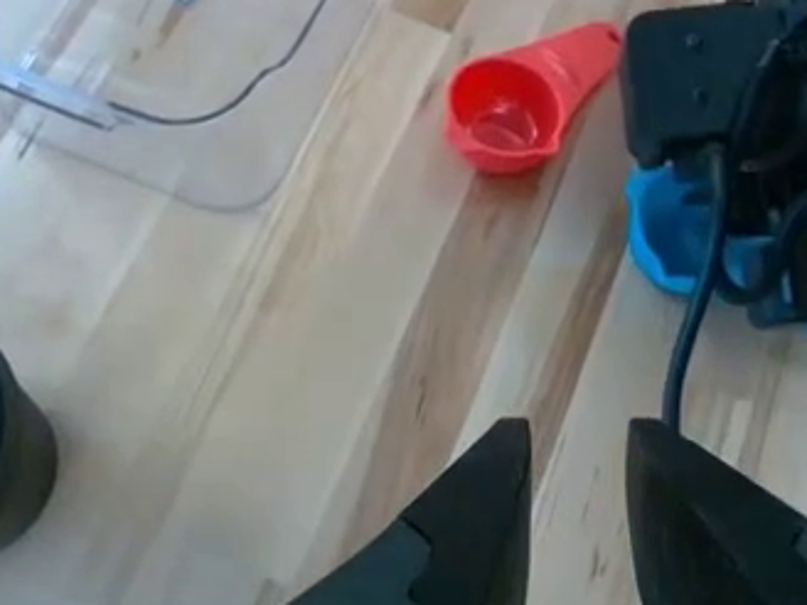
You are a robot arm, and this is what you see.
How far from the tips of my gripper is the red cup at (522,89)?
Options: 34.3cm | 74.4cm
34.3cm
